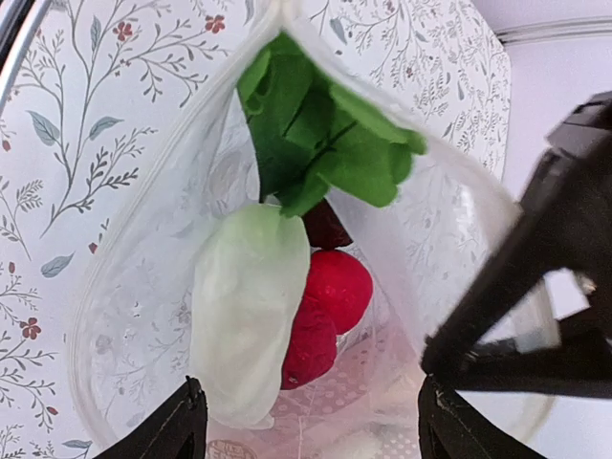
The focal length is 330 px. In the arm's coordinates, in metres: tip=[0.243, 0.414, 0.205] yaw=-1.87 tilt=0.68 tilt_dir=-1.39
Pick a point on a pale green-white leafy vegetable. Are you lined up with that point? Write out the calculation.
Pale green-white leafy vegetable: at (244, 311)
Going straight down, the gripper lands at: (237, 330)
Offset right in the picture ≈ 0.004 m
Offset up in the picture ≈ 0.010 m
Picture right, in the arm's axes = (cos(yaw), sin(yaw)) = (cos(-1.87), sin(-1.87)) = (-0.295, -0.956)
Picture up, in the arm's axes = (-sin(yaw), cos(yaw)) = (0.956, -0.295)
Move = offset right * picture right + offset up * picture up = 0.004 * (-0.295, -0.956) + 0.010 * (0.956, -0.295) = (0.008, -0.007) m
New position = tip + move = (0.243, 0.414) + (0.008, -0.007) = (0.251, 0.407) m
Distance to move = sqrt(0.008^2 + (-0.007)^2) = 0.011 m
Lined up (within 0.02 m)? 0.011 < 0.02, so yes
